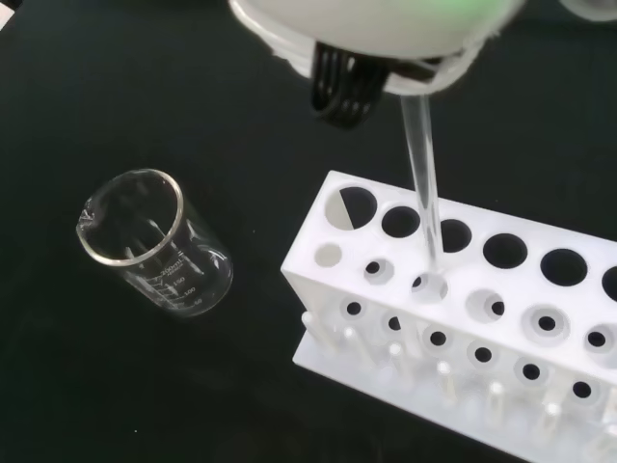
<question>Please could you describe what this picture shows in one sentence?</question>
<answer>Seen from above, a white gripper with a black part holds a slender transparent tube at a white test tube rack, while an empty glass beaker stands to the left on a dark surface.</answer>
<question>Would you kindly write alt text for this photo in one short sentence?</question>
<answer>A gripper holds a clear tube over a white rack, with a glass beaker nearby.</answer>
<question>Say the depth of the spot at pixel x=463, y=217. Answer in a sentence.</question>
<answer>It's roughly 12.7 inches from the lens.</answer>
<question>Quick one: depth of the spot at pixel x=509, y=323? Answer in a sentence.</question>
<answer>I'd say 11.4 inches.</answer>
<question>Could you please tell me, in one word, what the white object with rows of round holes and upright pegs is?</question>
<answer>Rack</answer>
